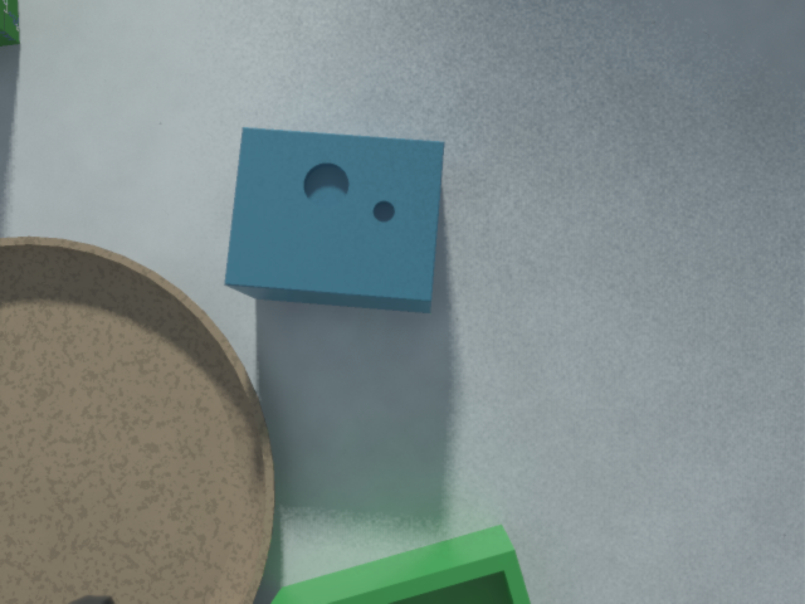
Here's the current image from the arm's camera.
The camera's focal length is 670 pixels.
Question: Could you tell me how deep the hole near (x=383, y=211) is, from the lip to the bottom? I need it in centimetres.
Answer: 0.4cm

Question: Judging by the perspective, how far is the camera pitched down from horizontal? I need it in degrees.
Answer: 83°

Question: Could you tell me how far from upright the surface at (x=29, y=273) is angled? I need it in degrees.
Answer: 70°

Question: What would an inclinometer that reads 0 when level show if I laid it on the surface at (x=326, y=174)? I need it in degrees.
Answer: 1°

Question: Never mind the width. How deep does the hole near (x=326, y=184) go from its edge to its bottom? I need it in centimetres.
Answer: 0.4cm

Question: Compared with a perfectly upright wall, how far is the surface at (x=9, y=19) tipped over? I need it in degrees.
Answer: 0°

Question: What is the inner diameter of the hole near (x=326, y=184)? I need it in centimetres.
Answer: 1.6cm

